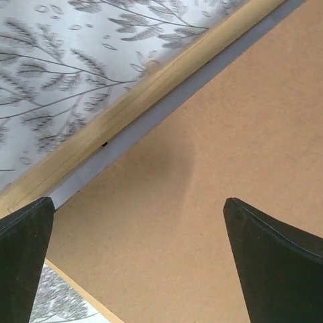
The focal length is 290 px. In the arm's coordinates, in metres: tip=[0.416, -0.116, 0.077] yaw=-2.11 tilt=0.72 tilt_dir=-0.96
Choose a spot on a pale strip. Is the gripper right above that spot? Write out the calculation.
Pale strip: pixel (172, 101)
Spot straight below the gripper: (119, 177)
Offset right in the image: about 0.044 m
Offset up in the image: about 0.050 m
Image right, in the arm's axes = (cos(yaw), sin(yaw)) = (cos(-2.11), sin(-2.11)) = (-0.513, -0.858)
Image up, in the arm's axes = (-sin(yaw), cos(yaw)) = (0.858, -0.513)
Move = offset right * image right + offset up * image up = 0.044 * (-0.513, -0.858) + 0.050 * (0.858, -0.513) = (0.020, -0.063) m
Target = tip + move = (0.416, -0.116) + (0.020, -0.063) = (0.436, -0.179) m
Distance to move = sqrt(0.020^2 + (-0.063)^2) = 0.066 m
Lined up (within 0.02 m)? 0.066 >= 0.02, so no
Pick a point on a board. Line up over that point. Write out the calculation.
Board: pixel (276, 134)
Spot straight below the gripper: (119, 177)
Offset right in the image: about 0.128 m
Offset up in the image: about 0.023 m
Image right, in the arm's axes = (cos(yaw), sin(yaw)) = (cos(-2.11), sin(-2.11)) = (-0.513, -0.858)
Image up, in the arm's axes = (-sin(yaw), cos(yaw)) = (0.858, -0.513)
Move = offset right * image right + offset up * image up = 0.128 * (-0.513, -0.858) + 0.023 * (0.858, -0.513) = (-0.046, -0.122) m
Target = tip + move = (0.416, -0.116) + (-0.046, -0.122) = (0.370, -0.238) m
Distance to move = sqrt((-0.046)^2 + (-0.122)^2) = 0.130 m
Lined up before the move (within 0.02 m)? 0.130 >= 0.02, so no
